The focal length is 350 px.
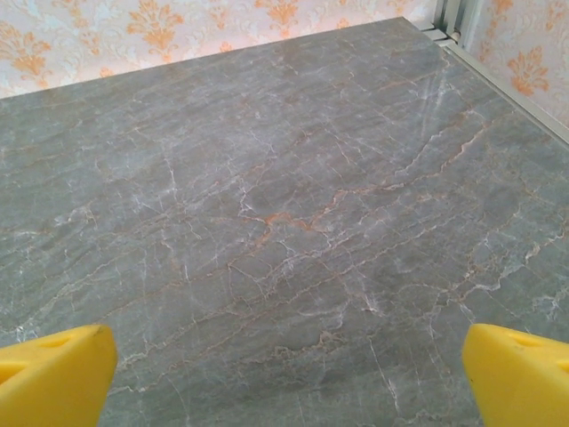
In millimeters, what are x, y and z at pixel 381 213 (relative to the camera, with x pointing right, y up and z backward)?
(58, -2, -216)

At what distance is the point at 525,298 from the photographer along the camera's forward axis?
0.172 m

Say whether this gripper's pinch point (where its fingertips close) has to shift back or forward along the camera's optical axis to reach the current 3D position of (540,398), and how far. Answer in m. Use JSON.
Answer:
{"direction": "back", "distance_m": 0.026}

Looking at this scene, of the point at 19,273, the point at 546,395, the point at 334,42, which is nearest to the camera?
the point at 546,395

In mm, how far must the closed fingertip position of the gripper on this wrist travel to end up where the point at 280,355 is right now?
81

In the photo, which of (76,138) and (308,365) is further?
(76,138)

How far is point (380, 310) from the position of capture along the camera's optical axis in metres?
0.176

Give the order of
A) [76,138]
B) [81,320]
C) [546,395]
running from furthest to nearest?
[76,138] → [81,320] → [546,395]

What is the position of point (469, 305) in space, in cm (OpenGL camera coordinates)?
(9.1, -4.7, -17.2)

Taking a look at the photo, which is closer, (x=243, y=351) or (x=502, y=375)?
(x=502, y=375)

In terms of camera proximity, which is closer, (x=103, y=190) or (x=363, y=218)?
(x=363, y=218)

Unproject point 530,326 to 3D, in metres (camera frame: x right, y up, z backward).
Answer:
(0.114, -0.055, -0.162)

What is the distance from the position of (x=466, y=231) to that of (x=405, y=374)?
9.2cm

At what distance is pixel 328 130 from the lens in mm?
278

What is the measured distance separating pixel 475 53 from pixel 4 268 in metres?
0.506

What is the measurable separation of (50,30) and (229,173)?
11.03 inches

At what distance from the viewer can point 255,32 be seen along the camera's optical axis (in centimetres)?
40.3

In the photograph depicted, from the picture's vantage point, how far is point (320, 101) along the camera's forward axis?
1.003 ft

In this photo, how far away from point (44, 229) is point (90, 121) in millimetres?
133

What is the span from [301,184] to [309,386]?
0.423ft

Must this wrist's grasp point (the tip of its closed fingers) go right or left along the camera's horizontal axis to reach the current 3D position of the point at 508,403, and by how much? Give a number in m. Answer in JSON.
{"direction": "right", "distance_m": 0.049}

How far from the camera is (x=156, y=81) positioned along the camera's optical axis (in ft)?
1.198

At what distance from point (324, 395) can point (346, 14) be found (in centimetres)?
41.1

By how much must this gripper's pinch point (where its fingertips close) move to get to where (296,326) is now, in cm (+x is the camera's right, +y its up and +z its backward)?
(0.4, -2.3, -8.2)

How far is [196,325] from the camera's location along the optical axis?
0.595 ft

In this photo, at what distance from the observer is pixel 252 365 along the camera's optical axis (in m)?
0.165

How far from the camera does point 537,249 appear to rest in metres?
0.189
